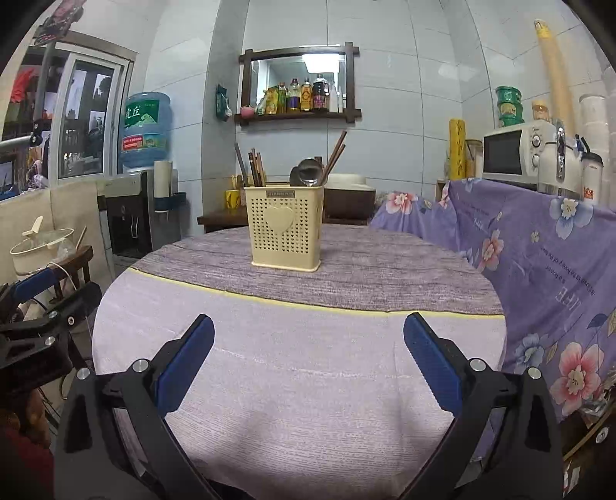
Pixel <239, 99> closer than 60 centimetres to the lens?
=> No.
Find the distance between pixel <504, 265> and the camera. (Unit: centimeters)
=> ~56.6 centimetres.
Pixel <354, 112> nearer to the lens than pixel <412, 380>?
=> No.
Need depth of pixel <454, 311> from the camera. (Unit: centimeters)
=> ~28.3 centimetres.
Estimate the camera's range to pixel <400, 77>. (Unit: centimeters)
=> ~111.6 centimetres.
